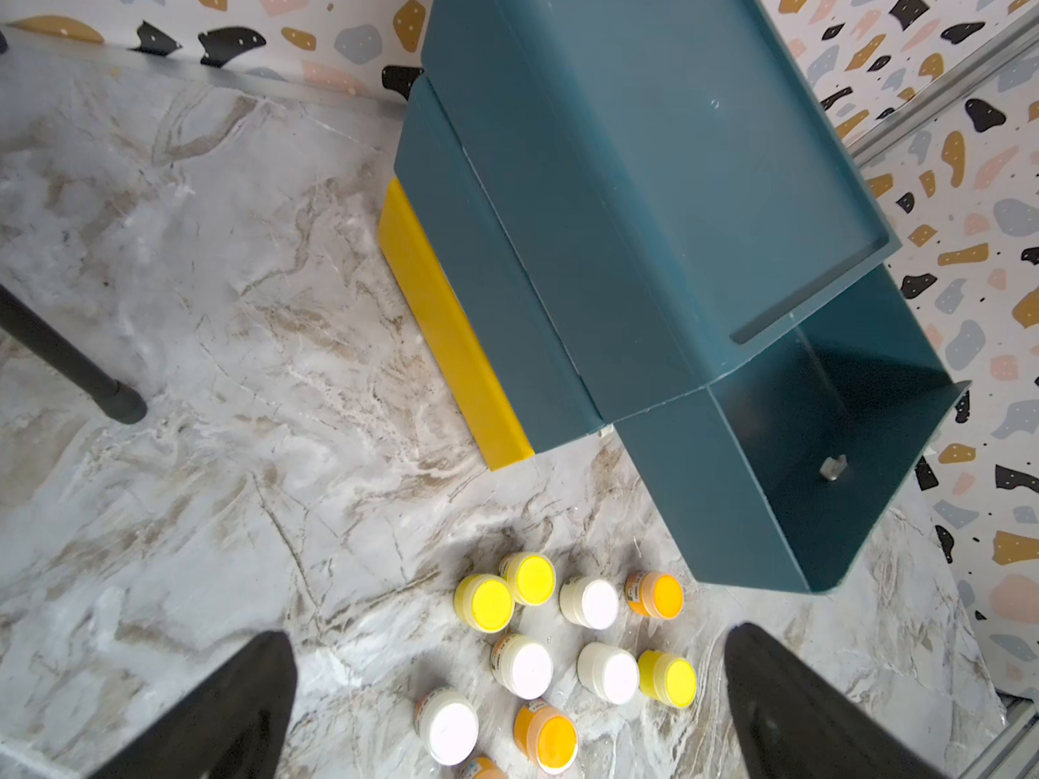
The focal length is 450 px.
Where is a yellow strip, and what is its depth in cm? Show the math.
Location: (402, 239)
Edges: (384, 204), (512, 462)
Apparent span = sqrt((512 - 384)^2 + (462 - 204)^2) = 288 px
True span: about 19.6 cm
Distance = focal length * true span / apparent span = 450 * 19.6 / 288 = 30.6 cm
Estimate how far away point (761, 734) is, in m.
0.08
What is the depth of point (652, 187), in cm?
17.4
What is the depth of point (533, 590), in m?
0.31
